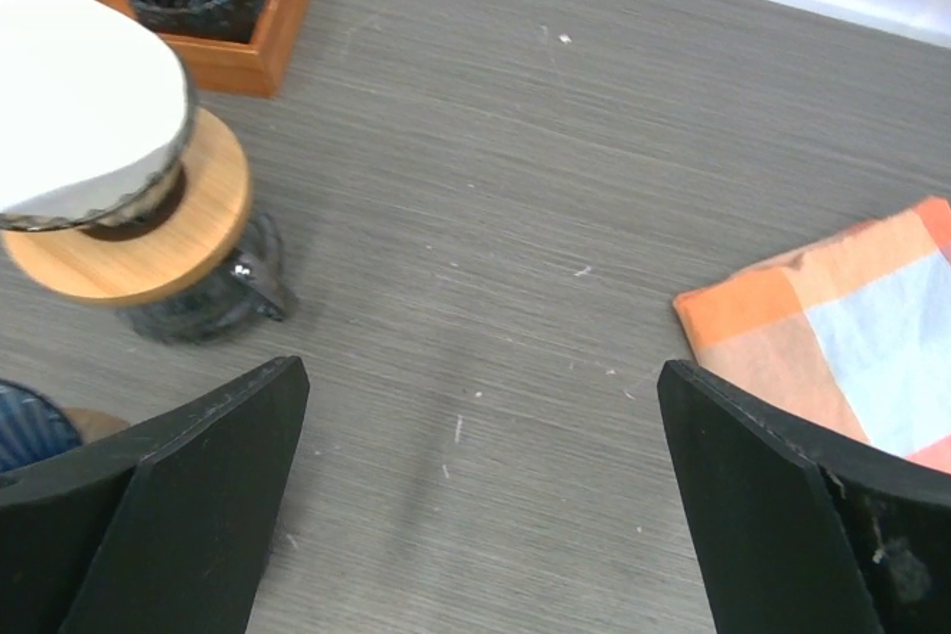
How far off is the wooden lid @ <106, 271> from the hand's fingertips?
~0.233 m
